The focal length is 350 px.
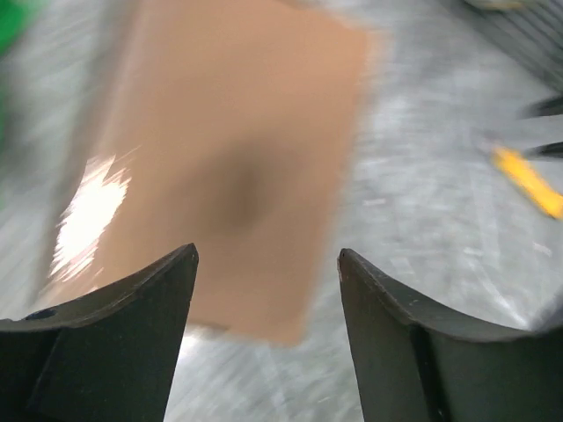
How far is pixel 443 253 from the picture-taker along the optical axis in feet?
1.267

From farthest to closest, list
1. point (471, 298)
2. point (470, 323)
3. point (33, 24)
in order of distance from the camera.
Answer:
point (471, 298), point (33, 24), point (470, 323)

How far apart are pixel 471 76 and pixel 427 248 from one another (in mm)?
200

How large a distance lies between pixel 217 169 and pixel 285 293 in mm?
108

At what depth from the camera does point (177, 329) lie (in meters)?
0.122

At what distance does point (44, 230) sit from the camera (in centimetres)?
27.4

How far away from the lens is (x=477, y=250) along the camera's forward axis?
0.399 metres

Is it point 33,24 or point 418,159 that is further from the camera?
point 418,159

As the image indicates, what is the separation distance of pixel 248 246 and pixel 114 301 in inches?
6.84

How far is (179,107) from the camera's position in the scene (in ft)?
0.785

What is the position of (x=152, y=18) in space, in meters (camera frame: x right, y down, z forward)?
(-0.087, -0.133, 0.232)

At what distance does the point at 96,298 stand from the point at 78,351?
25 millimetres

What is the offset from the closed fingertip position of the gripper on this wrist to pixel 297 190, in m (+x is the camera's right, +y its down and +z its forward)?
(0.019, -0.035, 0.118)

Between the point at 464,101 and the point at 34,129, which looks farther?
the point at 464,101

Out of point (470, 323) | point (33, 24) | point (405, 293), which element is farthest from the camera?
point (33, 24)

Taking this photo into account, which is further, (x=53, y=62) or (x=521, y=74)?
(x=521, y=74)

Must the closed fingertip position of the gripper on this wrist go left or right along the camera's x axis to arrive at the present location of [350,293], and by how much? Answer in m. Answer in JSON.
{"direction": "right", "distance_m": 0.032}

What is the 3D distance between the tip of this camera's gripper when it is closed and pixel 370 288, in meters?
0.061

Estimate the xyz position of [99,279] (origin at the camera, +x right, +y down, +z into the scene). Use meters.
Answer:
(-0.121, 0.044, 0.229)

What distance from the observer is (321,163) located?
0.894 feet

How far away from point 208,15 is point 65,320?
237mm

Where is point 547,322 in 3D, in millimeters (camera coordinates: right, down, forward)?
(344, 141, 439)

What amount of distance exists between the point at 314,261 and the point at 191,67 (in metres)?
0.170

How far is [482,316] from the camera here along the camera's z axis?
1.336 feet

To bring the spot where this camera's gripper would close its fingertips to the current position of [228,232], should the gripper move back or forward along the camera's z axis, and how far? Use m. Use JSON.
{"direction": "forward", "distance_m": 0.103}

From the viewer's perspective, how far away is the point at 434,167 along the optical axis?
377 mm

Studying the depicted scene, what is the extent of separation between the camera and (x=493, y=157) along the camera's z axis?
0.399 meters
